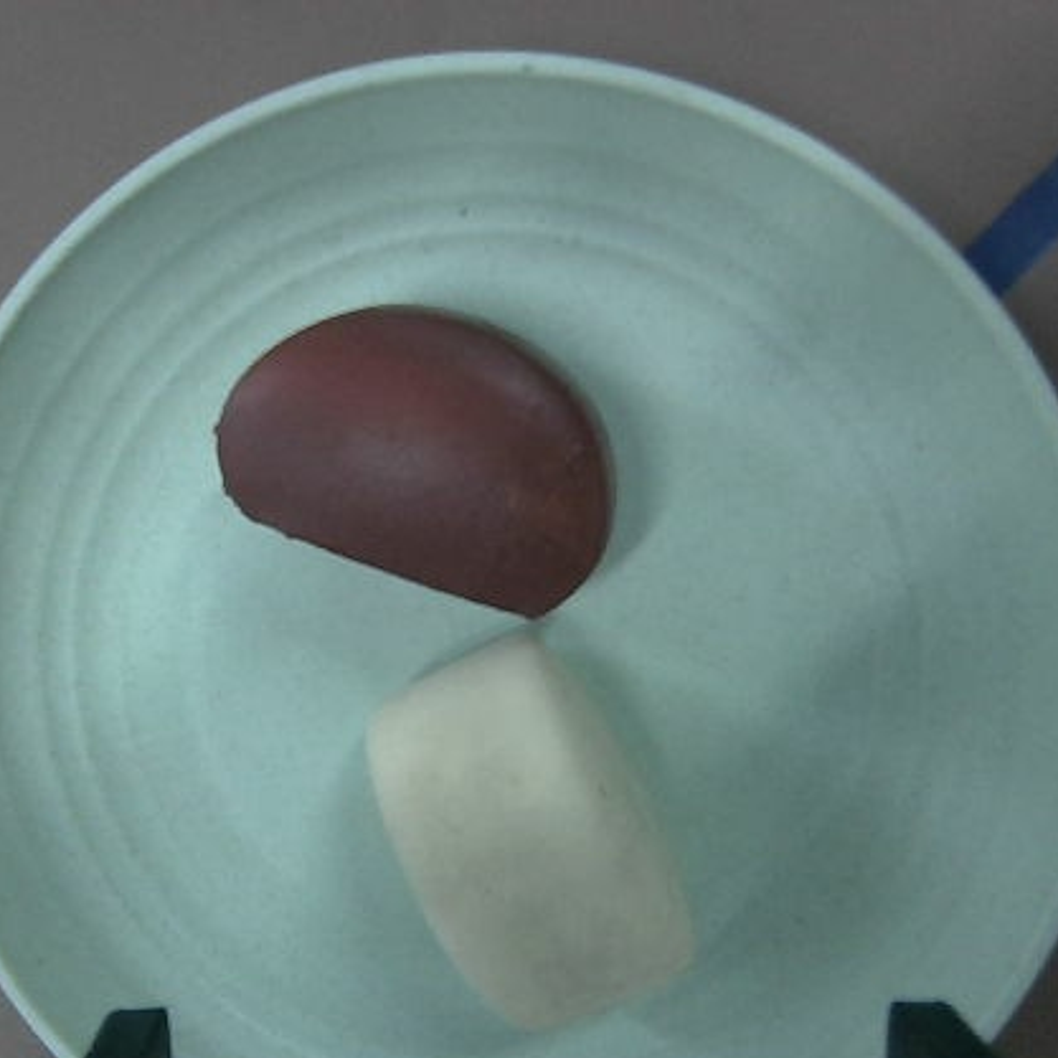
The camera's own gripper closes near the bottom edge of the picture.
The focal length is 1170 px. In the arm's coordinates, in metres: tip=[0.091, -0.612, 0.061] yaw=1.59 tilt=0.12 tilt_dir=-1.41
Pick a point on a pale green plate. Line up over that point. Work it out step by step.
Pale green plate: at (843, 627)
Where the gripper would land: (530, 941)
Offset right in the picture ≈ 0.054 m
Offset up in the picture ≈ 0.049 m
Picture right, in the arm's axes = (cos(yaw), sin(yaw)) = (cos(1.59), sin(1.59)) = (-0.019, 1.000)
Picture up, in the arm's axes = (-sin(yaw), cos(yaw)) = (-1.000, -0.019)
Move = offset right × picture right + offset up × picture up = 0.054 × (-0.019, 1.000) + 0.049 × (-1.000, -0.019) = (-0.050, 0.053) m
Target = tip + move = (0.091, -0.612) + (-0.050, 0.053) = (0.041, -0.559) m
Length of the move = √((-0.050)² + 0.053²) = 0.073 m
Lined up already (within 0.02 m)? 0.073 ≥ 0.02, so no
